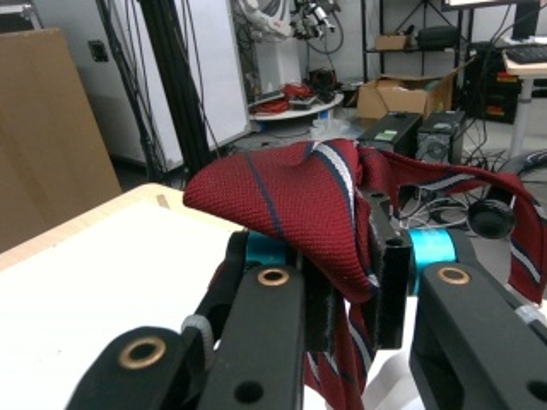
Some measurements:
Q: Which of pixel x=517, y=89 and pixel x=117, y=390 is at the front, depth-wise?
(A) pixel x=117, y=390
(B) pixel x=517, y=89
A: A
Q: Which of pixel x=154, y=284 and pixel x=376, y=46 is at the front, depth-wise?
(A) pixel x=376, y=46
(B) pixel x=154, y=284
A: B
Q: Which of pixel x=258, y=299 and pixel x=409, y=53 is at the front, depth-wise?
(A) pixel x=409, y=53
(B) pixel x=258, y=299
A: B
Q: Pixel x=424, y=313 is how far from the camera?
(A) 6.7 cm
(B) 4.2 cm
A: A
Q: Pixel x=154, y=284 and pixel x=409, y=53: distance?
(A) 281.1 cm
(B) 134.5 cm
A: A
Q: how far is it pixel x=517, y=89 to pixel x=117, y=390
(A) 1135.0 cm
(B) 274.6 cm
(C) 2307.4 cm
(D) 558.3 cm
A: B
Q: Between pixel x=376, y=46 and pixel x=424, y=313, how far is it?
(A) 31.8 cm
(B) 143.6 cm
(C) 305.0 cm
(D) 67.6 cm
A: C
